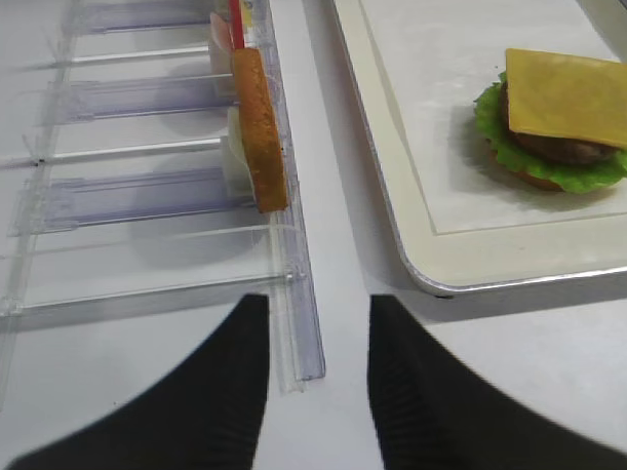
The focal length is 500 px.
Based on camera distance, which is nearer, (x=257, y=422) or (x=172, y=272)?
(x=257, y=422)

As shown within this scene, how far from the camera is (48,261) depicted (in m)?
0.325

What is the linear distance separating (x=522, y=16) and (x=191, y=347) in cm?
40.6

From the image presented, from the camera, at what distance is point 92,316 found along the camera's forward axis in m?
0.305

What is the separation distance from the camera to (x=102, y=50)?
43.5 cm

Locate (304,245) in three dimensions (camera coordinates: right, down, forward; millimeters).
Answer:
(-6, 7, 329)

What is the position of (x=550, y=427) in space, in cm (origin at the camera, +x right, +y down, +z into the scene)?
(3.1, 2.5, 6.7)

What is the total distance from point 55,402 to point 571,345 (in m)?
0.288

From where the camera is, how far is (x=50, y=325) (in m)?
0.302

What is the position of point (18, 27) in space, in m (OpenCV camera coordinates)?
(-0.267, -0.188, 0.454)

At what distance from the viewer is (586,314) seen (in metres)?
0.303

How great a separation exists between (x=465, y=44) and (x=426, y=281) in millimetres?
249

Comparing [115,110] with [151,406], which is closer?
[151,406]

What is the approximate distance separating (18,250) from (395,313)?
0.996 feet

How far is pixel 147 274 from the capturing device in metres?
0.319

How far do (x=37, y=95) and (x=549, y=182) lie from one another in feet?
1.290

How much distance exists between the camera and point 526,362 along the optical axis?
0.943 feet

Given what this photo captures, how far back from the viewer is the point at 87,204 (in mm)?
348

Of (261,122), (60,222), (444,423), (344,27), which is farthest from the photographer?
(344,27)

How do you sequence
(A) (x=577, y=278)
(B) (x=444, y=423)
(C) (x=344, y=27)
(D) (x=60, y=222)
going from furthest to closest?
(C) (x=344, y=27) > (D) (x=60, y=222) > (A) (x=577, y=278) > (B) (x=444, y=423)

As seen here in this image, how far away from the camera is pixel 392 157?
36.6 cm

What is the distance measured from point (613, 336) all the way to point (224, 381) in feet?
0.947

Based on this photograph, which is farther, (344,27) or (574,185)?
(344,27)
